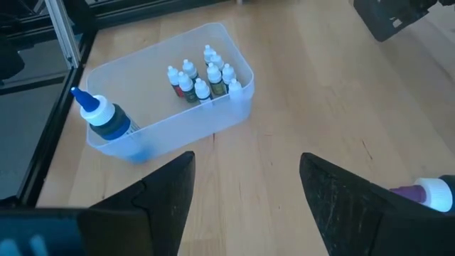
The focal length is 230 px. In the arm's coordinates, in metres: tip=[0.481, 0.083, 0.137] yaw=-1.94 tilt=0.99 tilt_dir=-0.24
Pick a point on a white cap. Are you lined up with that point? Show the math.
White cap: pixel (439, 198)
Going straight down, the gripper lands at: (266, 228)
Gap right in the picture ≈ 0.143 m
Gap up in the picture ≈ 0.011 m
Picture right, in the arm's axes = (cos(yaw), sin(yaw)) = (cos(-1.94), sin(-1.94)) = (-0.361, -0.933)
Picture up, in the arm's axes = (-sin(yaw), cos(yaw)) = (0.933, -0.361)
Move = gap right × picture right + gap up × picture up = 0.143 × (-0.361, -0.933) + 0.011 × (0.933, -0.361) = (-0.041, -0.137) m
Goal = tip + move = (0.481, 0.083) + (-0.041, -0.137) = (0.440, -0.054) m
Length of the move = √((-0.041)² + (-0.137)²) = 0.143 m
Lined up (within 0.02 m)? 0.143 ≥ 0.02, so no
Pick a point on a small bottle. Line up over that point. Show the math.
Small bottle: pixel (185, 82)
Going straight down, the gripper lands at: (266, 228)
Gap right in the picture ≈ -0.083 m
Gap up in the picture ≈ 0.168 m
Picture right, in the arm's axes = (cos(yaw), sin(yaw)) = (cos(-1.94), sin(-1.94)) = (-0.361, -0.933)
Picture up, in the arm's axes = (-sin(yaw), cos(yaw)) = (0.933, -0.361)
Move = gap right × picture right + gap up × picture up = -0.083 × (-0.361, -0.933) + 0.168 × (0.933, -0.361) = (0.187, 0.017) m
Goal = tip + move = (0.481, 0.083) + (0.187, 0.017) = (0.668, 0.100) m
Length of the move = √(0.187² + 0.017²) = 0.188 m
Lined up to begin with (within 0.02 m)? 0.188 ≥ 0.02, so no
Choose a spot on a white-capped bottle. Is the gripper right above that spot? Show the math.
White-capped bottle: pixel (188, 67)
Going straight down, the gripper lands at: (266, 228)
Gap right in the picture ≈ -0.078 m
Gap up in the picture ≈ 0.188 m
Picture right, in the arm's axes = (cos(yaw), sin(yaw)) = (cos(-1.94), sin(-1.94)) = (-0.361, -0.933)
Picture up, in the arm's axes = (-sin(yaw), cos(yaw)) = (0.933, -0.361)
Move = gap right × picture right + gap up × picture up = -0.078 × (-0.361, -0.933) + 0.188 × (0.933, -0.361) = (0.204, 0.005) m
Goal = tip + move = (0.481, 0.083) + (0.204, 0.005) = (0.685, 0.088) m
Length of the move = √(0.204² + 0.005²) = 0.204 m
Lined up (within 0.02 m)? 0.204 ≥ 0.02, so no
